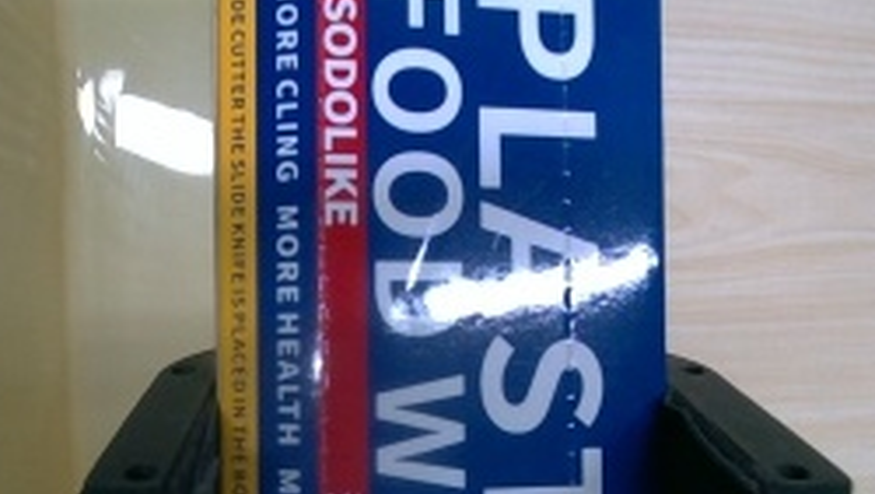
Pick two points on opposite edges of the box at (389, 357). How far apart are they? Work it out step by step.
True size ≈ 5.3 cm
Endpoints: (222, 357), (663, 357)
Size in the image = 663 − 222 = 441 px
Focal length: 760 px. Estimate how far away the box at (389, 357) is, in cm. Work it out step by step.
Depth = focal length × true size ÷ size in the image = 760 × 5.3 ÷ 441 = 9.1 cm
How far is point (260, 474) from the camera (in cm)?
8.7
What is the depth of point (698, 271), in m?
0.349
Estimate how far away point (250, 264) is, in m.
0.087
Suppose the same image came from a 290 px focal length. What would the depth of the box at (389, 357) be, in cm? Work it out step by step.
Depth = focal length × true size ÷ size in the image = 290 × 5.3 ÷ 441 = 3.5 cm
